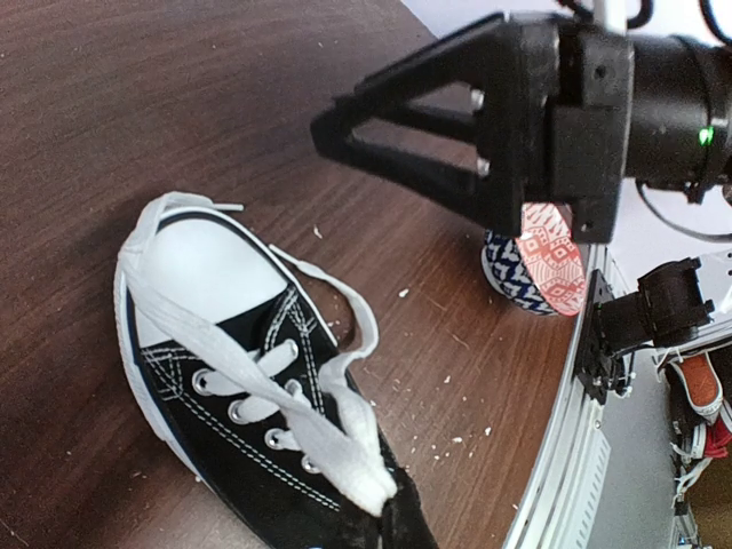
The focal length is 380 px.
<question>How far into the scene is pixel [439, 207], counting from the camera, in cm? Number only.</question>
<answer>30.7</answer>
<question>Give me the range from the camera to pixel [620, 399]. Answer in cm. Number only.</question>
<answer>41.4</answer>
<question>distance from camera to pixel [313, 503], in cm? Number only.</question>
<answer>13.4</answer>
